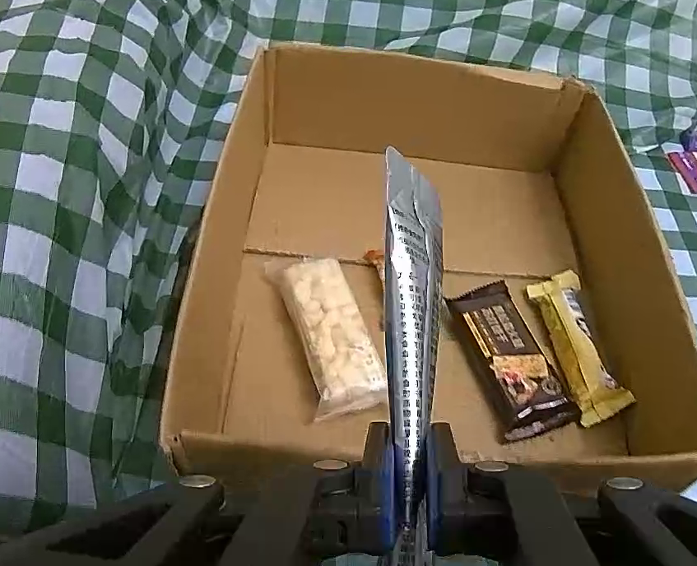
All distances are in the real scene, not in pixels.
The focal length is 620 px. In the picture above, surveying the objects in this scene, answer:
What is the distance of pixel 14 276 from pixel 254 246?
0.19 metres

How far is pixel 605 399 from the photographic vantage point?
36.9cm

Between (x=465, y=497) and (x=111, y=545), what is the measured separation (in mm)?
58

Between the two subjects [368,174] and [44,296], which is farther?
[368,174]

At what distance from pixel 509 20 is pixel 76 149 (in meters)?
0.46

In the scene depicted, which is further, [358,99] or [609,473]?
[358,99]

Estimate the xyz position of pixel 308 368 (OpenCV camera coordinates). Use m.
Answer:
(-0.026, 0.055, 0.392)

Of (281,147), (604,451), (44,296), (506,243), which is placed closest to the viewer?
(44,296)

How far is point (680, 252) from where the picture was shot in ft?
1.73

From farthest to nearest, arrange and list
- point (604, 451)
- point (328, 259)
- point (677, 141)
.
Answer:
point (677, 141)
point (328, 259)
point (604, 451)

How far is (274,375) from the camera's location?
1.268 feet

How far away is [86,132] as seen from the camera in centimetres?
38.2

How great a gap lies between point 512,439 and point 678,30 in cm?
58.2

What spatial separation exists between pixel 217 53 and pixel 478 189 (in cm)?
33.0

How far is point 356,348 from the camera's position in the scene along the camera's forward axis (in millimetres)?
374

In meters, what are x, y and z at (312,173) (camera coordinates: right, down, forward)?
(-0.031, -0.092, 0.513)

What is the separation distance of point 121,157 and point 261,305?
0.496 ft

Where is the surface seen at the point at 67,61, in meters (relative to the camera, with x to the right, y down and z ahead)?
(-0.213, -0.164, 0.403)

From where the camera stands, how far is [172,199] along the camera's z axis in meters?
0.53

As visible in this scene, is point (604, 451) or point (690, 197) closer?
point (604, 451)

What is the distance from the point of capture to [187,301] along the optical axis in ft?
0.97

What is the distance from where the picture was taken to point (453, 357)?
1.347 ft

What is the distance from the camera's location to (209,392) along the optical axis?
0.34m
